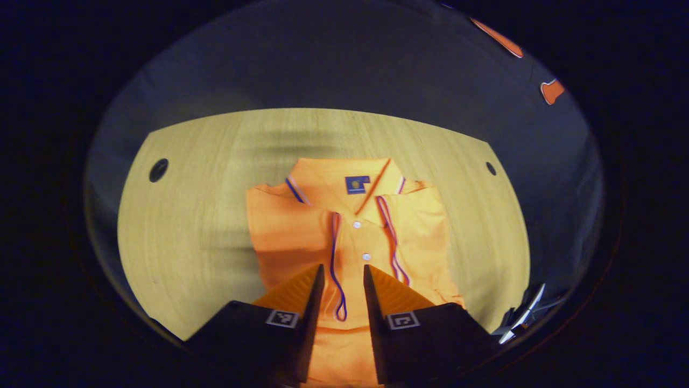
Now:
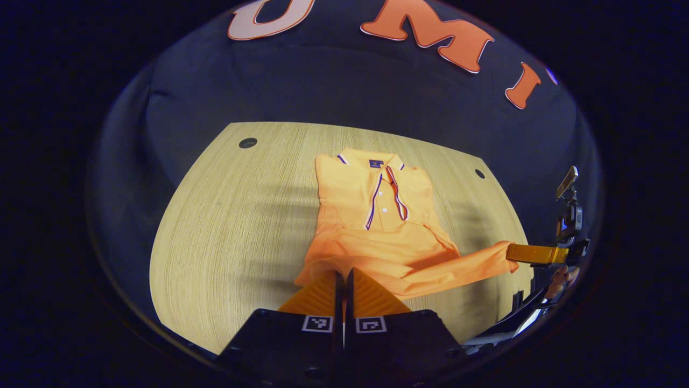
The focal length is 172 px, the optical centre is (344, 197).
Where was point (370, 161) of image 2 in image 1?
[347, 181]
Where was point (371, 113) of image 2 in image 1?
[345, 84]
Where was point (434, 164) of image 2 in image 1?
[444, 167]
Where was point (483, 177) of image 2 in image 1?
[494, 172]
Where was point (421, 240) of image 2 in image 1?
hidden
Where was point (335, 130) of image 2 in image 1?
[284, 118]
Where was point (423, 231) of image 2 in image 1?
hidden
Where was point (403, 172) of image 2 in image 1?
[404, 197]
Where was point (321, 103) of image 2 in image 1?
[255, 79]
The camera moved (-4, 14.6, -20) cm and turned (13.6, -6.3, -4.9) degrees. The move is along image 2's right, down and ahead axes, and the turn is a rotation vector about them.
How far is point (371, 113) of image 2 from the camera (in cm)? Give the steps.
Match in image 1: (345, 84)
Lens distortion: too large to triangulate
Depth by eye ≈ 50.7 cm
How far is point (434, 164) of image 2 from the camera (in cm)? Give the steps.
Match in image 1: (444, 167)
Lens distortion: too large to triangulate
Depth by eye ≈ 51.2 cm
